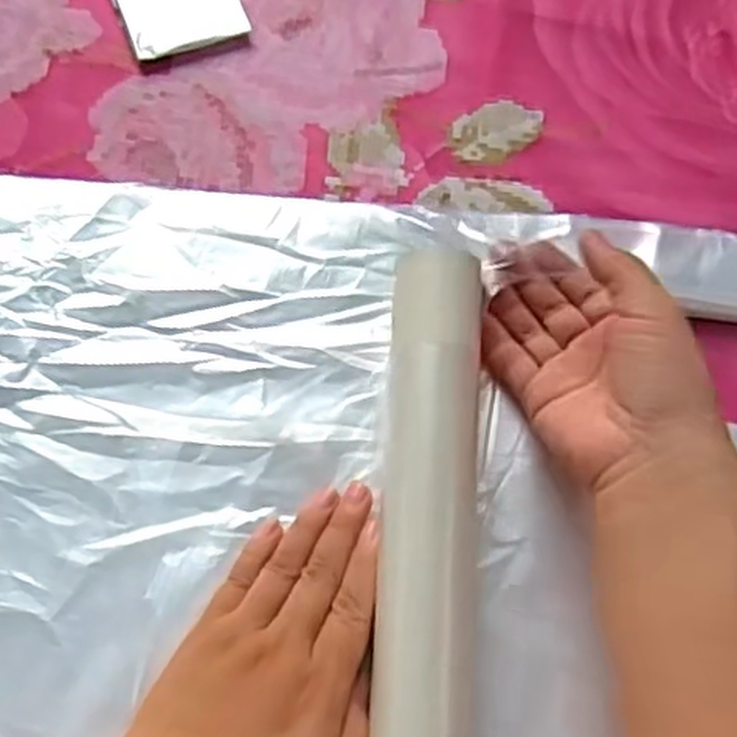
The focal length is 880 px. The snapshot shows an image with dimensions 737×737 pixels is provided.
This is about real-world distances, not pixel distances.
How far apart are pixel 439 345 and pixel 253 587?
0.128 m

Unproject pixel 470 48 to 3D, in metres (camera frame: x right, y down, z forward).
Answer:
(0.054, -0.172, 0.479)

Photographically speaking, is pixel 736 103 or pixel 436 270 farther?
pixel 736 103

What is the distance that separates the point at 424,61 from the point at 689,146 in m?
0.145

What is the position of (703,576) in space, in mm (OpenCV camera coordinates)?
(117, 73, 320)

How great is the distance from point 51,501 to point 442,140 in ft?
0.862

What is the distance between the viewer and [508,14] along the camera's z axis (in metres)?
0.487

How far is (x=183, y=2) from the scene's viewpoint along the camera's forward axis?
46.4cm

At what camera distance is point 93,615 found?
1.190 feet

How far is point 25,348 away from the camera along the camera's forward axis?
39.6 cm

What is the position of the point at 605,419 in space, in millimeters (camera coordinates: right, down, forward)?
(92, 20, 353)

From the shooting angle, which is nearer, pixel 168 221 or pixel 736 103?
pixel 168 221

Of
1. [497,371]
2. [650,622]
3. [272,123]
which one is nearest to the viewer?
[650,622]

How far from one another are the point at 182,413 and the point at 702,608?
222 millimetres

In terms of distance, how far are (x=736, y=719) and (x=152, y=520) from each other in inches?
9.14

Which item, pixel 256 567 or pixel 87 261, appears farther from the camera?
pixel 87 261

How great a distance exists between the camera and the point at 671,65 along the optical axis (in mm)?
487

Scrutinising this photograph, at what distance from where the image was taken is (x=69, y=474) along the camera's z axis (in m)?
0.378

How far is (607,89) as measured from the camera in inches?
18.85

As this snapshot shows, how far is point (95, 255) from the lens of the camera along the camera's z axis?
1.349 feet

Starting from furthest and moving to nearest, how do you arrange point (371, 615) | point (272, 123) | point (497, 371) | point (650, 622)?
1. point (272, 123)
2. point (497, 371)
3. point (371, 615)
4. point (650, 622)

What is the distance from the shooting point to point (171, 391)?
0.395 meters

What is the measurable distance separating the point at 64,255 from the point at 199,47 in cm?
13.9
